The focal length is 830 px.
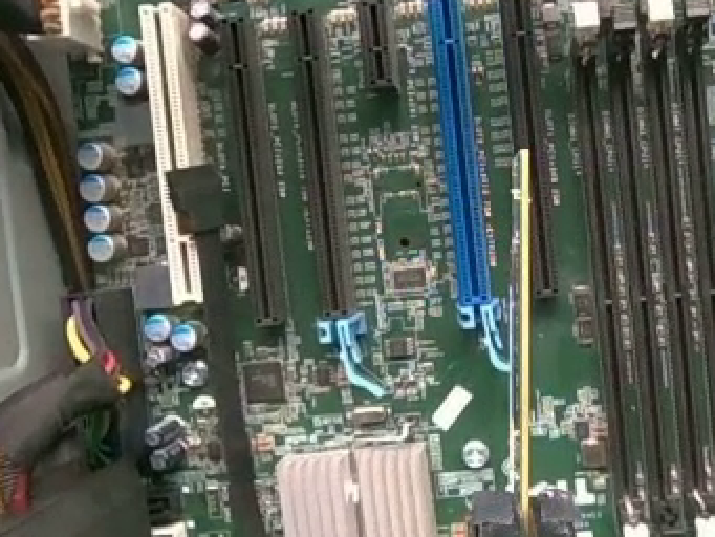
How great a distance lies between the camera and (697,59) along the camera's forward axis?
8.81 inches

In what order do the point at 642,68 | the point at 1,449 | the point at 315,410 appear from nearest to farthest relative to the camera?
the point at 1,449
the point at 642,68
the point at 315,410

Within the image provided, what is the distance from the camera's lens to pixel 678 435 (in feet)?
0.766

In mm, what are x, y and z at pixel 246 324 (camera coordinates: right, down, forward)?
(-33, 17, 257)

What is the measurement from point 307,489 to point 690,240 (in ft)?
0.440

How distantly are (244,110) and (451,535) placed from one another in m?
0.141

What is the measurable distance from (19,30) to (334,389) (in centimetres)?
12.8

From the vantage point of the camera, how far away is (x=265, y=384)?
256mm

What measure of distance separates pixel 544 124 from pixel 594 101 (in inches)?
0.63

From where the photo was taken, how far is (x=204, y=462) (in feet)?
0.860

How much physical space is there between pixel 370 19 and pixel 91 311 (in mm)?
112

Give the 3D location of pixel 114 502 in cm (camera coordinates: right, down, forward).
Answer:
(-6.2, 6.0, 22.3)

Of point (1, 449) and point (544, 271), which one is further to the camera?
point (544, 271)

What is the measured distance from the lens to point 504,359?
23.7cm

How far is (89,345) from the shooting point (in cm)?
22.6

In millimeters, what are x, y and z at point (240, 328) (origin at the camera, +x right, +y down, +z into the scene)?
(-35, 18, 258)

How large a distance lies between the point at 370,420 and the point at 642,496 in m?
0.084

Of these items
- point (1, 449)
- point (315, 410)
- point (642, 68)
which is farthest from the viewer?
point (315, 410)

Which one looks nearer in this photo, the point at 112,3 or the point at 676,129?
the point at 676,129

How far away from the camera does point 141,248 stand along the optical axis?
0.259 metres

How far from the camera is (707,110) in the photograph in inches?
9.03

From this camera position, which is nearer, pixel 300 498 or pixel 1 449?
pixel 1 449

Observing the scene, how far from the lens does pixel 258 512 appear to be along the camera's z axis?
25.8cm
